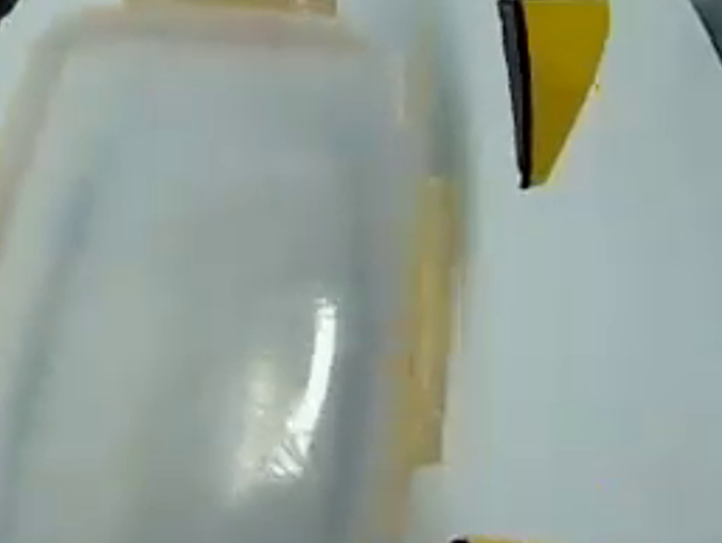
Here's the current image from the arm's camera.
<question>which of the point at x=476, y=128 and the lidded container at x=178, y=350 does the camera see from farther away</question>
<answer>the point at x=476, y=128</answer>
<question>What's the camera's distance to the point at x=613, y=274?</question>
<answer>22.0 cm</answer>
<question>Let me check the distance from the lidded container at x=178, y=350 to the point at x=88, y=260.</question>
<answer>4.7 cm</answer>
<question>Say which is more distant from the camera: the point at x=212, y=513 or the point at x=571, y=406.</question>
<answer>the point at x=571, y=406</answer>
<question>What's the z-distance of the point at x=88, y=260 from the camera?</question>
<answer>19.0 cm</answer>
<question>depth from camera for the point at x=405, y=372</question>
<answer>19.2 cm</answer>
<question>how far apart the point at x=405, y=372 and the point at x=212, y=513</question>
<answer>7.5 cm</answer>
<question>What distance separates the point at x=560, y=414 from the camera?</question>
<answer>19.4 cm</answer>
